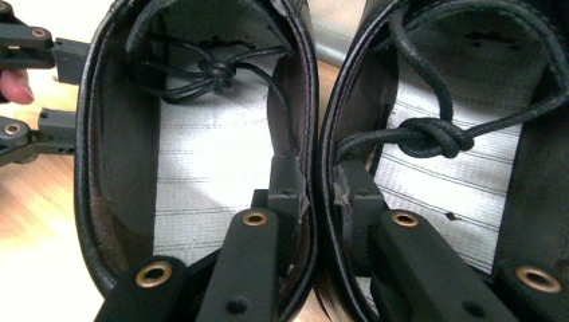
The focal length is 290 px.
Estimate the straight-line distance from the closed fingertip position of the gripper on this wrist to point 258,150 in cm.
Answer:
7.7

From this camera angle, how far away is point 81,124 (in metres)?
0.11

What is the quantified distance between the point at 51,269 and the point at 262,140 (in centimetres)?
15.8

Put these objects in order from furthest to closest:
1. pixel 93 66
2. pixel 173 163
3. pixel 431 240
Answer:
1. pixel 173 163
2. pixel 93 66
3. pixel 431 240

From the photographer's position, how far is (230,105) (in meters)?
0.20

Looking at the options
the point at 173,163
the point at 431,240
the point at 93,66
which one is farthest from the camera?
the point at 173,163

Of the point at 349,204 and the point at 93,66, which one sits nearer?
the point at 349,204

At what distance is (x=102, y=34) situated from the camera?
0.380ft

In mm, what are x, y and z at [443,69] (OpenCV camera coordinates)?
(95, -55, 173)

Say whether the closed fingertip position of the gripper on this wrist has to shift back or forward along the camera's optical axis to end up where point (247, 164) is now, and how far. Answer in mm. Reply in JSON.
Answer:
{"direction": "forward", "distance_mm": 67}

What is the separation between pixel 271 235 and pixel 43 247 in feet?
0.67

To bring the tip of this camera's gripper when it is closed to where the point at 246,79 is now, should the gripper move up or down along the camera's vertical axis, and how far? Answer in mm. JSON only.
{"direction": "up", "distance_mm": 64}

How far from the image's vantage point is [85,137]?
102 mm

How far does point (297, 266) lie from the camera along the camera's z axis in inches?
3.27

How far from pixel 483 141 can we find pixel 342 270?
0.15 metres

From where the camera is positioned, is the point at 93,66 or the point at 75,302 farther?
the point at 75,302

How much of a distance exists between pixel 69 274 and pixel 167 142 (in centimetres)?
10.4

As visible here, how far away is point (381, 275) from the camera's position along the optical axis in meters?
0.07

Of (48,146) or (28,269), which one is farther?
(28,269)

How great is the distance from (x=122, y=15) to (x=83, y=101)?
52 millimetres

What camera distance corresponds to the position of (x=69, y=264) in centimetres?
18.5

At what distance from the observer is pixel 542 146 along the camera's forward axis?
138 millimetres

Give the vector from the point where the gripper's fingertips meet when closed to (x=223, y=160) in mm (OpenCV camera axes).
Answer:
(-46, -7, 68)

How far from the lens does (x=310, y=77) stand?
0.342 ft

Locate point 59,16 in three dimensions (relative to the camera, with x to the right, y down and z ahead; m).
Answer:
(-0.211, -0.136, 0.273)

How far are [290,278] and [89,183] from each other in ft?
0.23

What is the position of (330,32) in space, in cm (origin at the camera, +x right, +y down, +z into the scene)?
(3.6, -9.9, 22.5)
